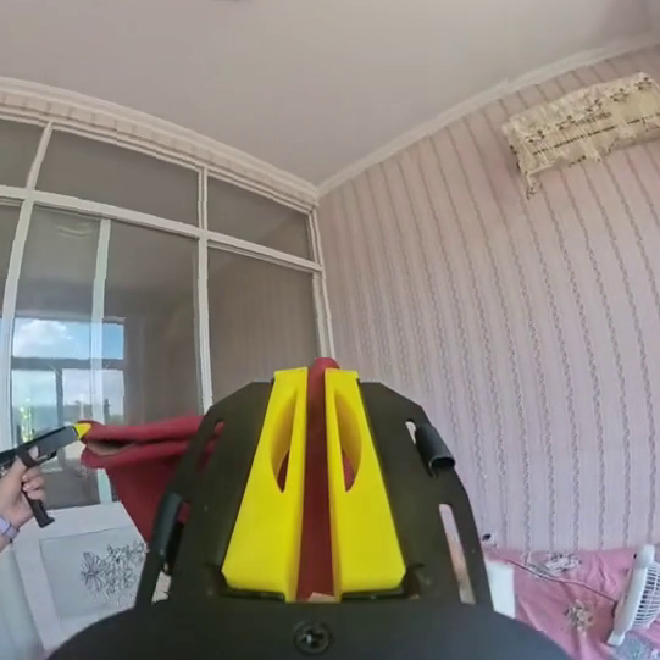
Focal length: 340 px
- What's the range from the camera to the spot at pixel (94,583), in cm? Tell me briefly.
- From the lens, the spot at pixel (94,583) is about 88.1 cm away.
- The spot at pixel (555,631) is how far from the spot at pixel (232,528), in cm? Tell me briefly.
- Going straight from the spot at pixel (232,528) to the spot at pixel (555,631) covers 128.2 cm.
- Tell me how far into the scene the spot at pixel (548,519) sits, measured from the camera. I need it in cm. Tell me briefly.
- The camera is separated from the spot at pixel (548,519) by 130.6 cm.
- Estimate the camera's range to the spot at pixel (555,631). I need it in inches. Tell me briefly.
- The range from the camera to the spot at pixel (555,631) is 25.6 in.
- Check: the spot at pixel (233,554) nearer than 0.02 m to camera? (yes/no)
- No.
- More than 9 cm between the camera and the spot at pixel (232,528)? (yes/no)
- No.
